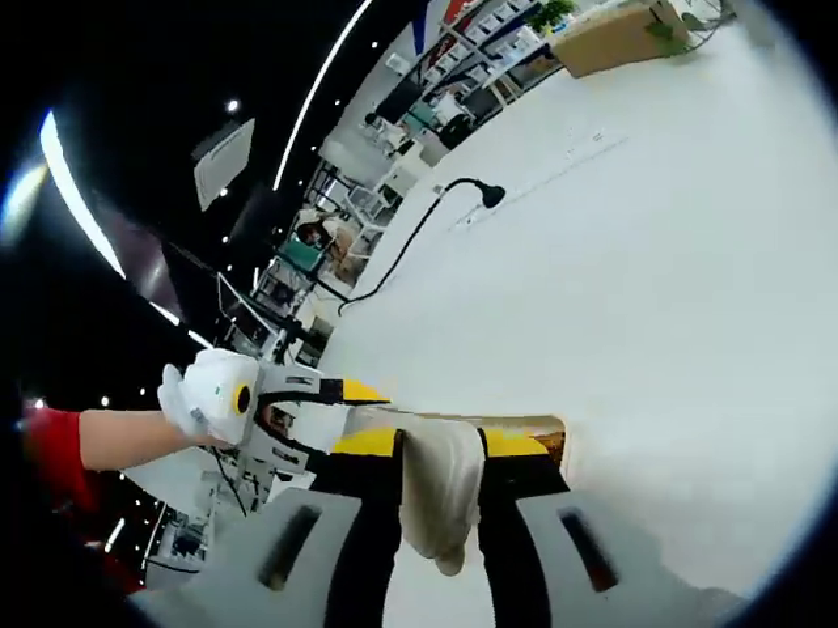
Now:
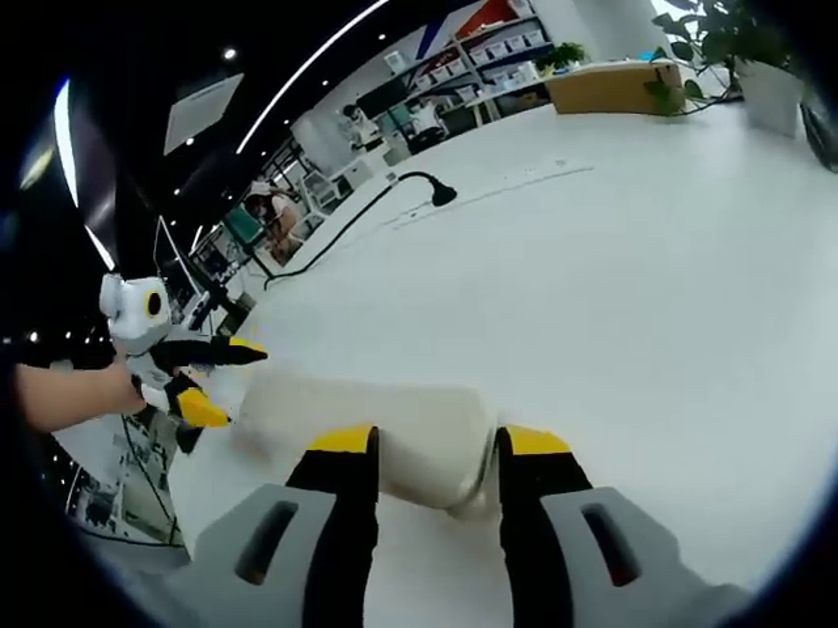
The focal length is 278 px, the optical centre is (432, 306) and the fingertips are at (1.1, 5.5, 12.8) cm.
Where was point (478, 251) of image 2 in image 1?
[542, 251]
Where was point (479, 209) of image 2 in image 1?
[531, 204]
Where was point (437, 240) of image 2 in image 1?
[498, 242]
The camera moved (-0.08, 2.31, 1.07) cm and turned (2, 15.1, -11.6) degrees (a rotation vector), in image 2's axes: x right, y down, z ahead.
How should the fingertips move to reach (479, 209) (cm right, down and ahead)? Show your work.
Same point in image 1: (531, 204)
Lens distortion: too large to triangulate
Depth by eye ≈ 31.6 cm
Right of the camera ≈ 5.7 cm
Down from the camera ≈ -11.6 cm
From the fingertips = (right, down, depth) - fingertips = (5.7, -11.6, 31.6) - (1.1, 5.5, 12.8) = (4.6, -17.1, 18.8) cm
Is that point where the fingertips would close? no
